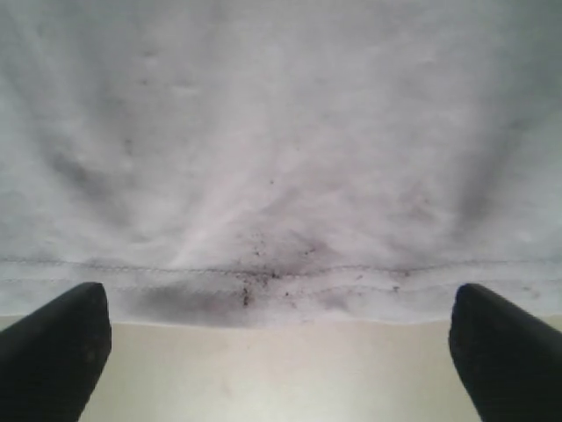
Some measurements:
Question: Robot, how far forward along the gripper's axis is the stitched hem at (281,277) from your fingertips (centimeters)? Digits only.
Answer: 2.1

